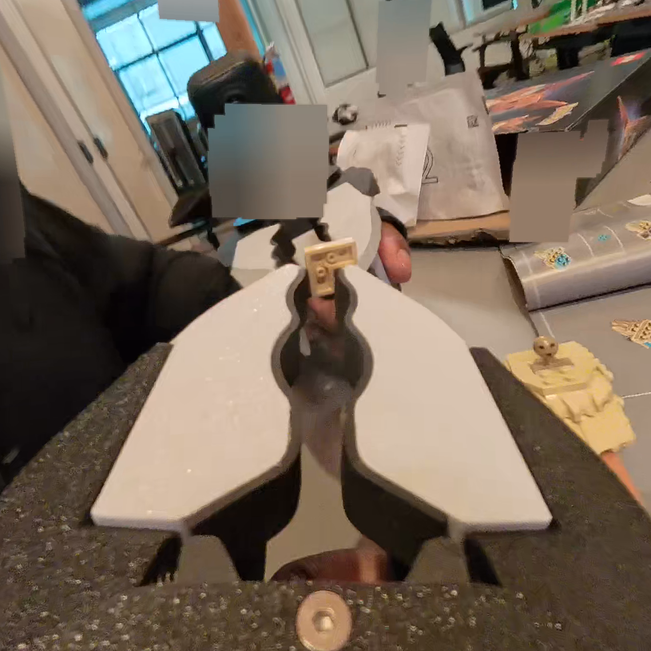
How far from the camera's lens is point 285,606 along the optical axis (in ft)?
0.172

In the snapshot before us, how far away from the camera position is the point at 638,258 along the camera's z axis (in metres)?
0.284

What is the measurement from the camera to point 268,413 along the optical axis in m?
0.080

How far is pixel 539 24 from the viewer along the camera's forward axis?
3440 mm

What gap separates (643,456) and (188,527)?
0.214 meters

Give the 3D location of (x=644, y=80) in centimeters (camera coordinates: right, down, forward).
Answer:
(34.9, -27.0, 49.3)

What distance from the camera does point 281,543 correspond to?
0.241 meters

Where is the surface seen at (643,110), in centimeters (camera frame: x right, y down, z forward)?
(34.9, -23.8, 49.6)

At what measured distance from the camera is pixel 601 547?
6.3cm

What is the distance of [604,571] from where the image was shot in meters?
0.060

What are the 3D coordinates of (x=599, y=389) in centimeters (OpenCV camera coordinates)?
(10.5, 2.4, 17.9)

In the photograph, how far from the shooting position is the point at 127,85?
4.736 metres

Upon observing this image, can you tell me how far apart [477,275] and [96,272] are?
0.331 m

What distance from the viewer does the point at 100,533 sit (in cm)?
6.3
